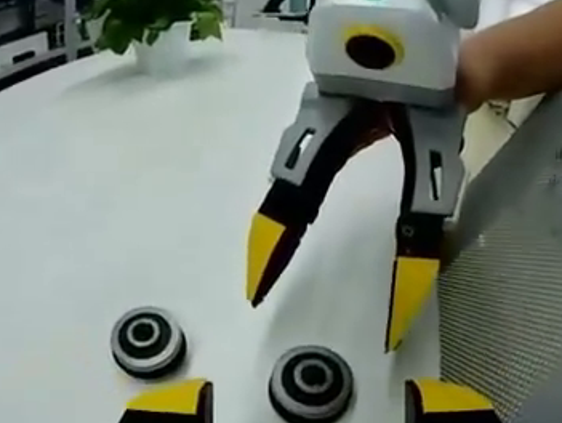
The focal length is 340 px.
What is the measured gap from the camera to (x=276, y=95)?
1.989 ft

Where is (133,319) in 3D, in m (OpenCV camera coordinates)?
(-0.087, 0.060, 0.176)

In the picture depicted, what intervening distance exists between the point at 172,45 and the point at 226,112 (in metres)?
0.379

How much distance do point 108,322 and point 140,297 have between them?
0.098 feet

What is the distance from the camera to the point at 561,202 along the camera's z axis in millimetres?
180

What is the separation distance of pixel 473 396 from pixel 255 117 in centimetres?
47.4

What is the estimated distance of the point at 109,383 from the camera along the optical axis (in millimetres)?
158

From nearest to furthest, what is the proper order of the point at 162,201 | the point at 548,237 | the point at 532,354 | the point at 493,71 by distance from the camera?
1. the point at 532,354
2. the point at 548,237
3. the point at 493,71
4. the point at 162,201

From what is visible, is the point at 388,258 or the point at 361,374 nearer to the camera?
the point at 361,374

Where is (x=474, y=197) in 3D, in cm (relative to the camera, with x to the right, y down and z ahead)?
(17.7, -1.4, 27.5)

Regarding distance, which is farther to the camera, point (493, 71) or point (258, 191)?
point (258, 191)

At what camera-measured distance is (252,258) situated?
183 millimetres

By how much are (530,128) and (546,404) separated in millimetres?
222

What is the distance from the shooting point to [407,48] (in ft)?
0.426

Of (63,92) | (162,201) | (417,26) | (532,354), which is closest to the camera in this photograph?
(417,26)

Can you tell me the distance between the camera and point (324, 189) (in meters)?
0.200

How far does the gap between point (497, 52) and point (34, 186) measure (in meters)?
0.475

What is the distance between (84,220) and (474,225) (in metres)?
0.353

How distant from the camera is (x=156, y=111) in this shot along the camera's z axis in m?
0.511

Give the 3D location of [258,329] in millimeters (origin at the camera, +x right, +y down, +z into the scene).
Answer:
(-15, 72, 200)

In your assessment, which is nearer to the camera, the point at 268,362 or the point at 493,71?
the point at 268,362

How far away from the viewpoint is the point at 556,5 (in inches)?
6.88

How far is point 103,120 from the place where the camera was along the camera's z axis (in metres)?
0.480
